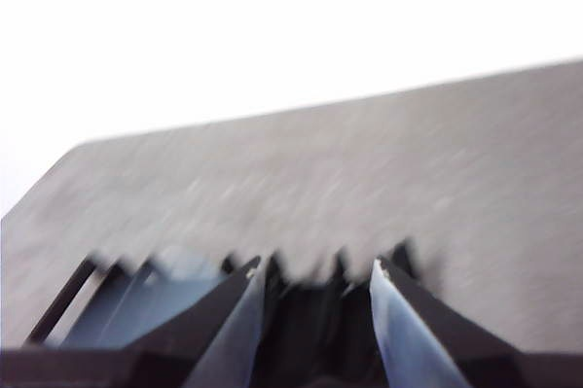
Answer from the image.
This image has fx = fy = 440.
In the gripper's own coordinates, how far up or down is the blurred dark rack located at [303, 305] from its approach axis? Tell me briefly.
Approximately 0.222 meters down.

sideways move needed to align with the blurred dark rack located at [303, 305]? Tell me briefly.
About 0.016 meters to the left, I think.

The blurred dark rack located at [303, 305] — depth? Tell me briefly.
Estimated at 0.472 meters.

